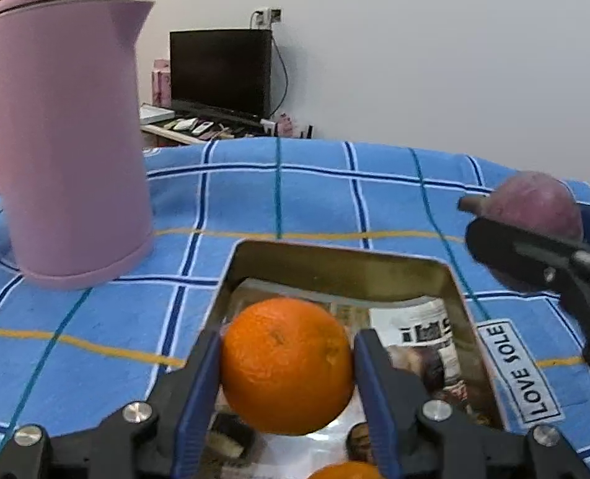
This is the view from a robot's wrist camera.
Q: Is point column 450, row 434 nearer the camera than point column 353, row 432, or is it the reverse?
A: point column 450, row 434
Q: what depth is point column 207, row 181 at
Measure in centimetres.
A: 37.5
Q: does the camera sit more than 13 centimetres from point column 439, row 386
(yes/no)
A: yes
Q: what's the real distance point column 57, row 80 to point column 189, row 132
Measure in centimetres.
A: 171.6
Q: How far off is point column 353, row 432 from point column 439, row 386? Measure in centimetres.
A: 5.0
